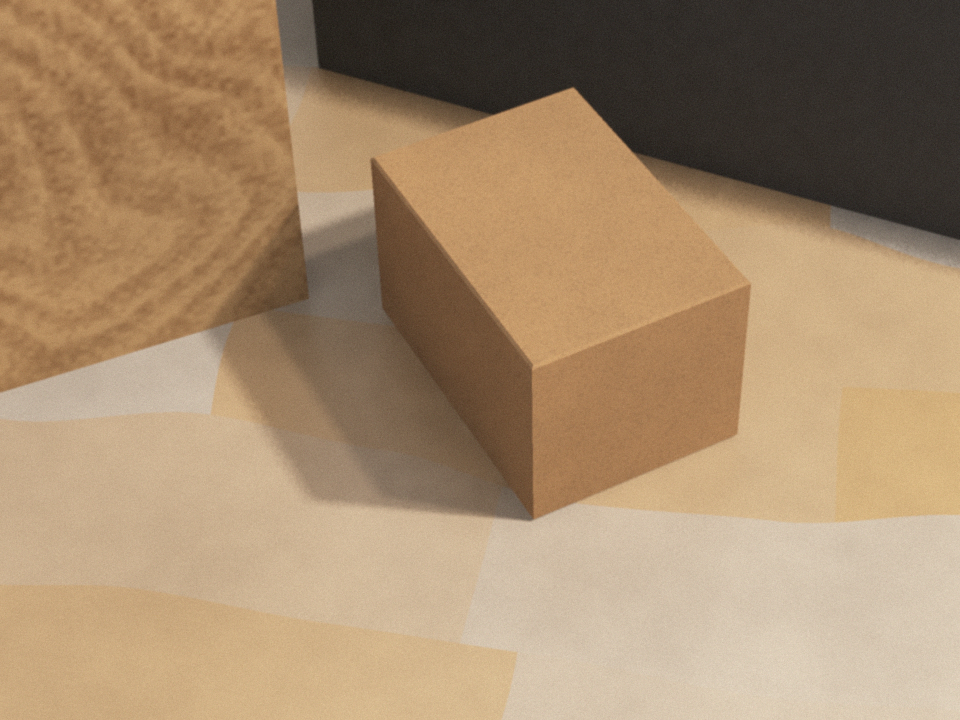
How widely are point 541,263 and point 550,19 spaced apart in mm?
126

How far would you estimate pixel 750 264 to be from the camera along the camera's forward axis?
0.630 meters

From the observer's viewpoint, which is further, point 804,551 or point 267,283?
point 267,283

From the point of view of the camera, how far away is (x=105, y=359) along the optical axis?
1.994 feet

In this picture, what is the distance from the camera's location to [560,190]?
0.567 meters

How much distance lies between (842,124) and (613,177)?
0.302 ft

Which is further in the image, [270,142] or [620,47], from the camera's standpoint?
[620,47]

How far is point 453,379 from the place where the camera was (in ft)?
1.908

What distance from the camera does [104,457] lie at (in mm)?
582

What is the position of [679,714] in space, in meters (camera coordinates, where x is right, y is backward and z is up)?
(0.049, -0.518, -0.087)

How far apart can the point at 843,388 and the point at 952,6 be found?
109 mm

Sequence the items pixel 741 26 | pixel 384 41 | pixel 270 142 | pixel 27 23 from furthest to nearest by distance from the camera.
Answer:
pixel 384 41, pixel 741 26, pixel 270 142, pixel 27 23

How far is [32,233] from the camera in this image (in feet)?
1.860

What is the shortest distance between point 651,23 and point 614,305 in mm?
129

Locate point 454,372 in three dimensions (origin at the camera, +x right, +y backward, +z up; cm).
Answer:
(-0.7, -57.8, -0.3)

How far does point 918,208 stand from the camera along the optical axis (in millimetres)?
634

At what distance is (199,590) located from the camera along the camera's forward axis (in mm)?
548
